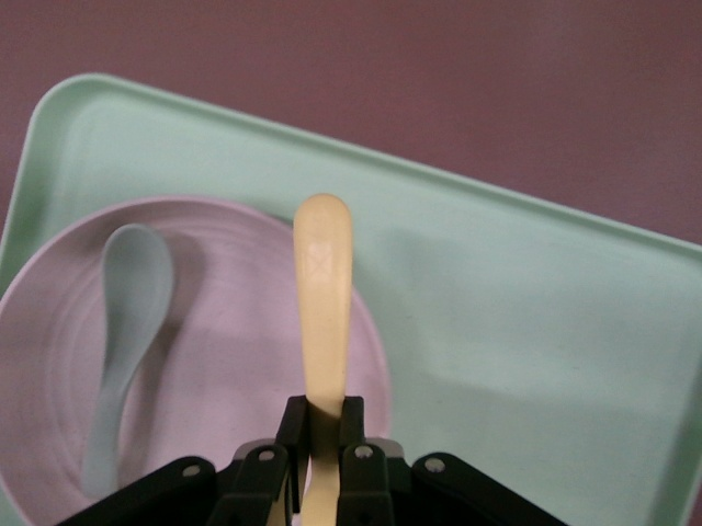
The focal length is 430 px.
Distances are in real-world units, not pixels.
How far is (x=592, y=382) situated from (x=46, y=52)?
337 millimetres

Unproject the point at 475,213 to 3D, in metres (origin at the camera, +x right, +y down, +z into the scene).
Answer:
(0.063, -0.027, 0.220)

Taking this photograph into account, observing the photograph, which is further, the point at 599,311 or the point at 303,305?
the point at 599,311

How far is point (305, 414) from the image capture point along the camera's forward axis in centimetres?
14.7

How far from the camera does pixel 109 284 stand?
0.20 meters

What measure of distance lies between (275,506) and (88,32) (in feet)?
0.81

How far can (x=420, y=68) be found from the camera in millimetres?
219

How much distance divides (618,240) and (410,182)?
0.369 feet

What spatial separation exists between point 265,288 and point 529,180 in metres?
0.15

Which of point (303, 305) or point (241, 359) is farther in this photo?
point (241, 359)

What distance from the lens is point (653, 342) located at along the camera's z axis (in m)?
0.22

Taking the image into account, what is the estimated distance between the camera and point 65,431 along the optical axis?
219mm

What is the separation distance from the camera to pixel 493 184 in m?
0.22

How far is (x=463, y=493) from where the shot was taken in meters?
0.10

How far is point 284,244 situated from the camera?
8.14 inches

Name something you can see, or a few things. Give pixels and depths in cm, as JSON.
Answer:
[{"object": "fork", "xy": [323, 306], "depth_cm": 13.5}]

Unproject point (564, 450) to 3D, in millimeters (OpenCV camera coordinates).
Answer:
(113, 100, 225)

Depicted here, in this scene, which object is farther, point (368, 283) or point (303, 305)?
point (368, 283)
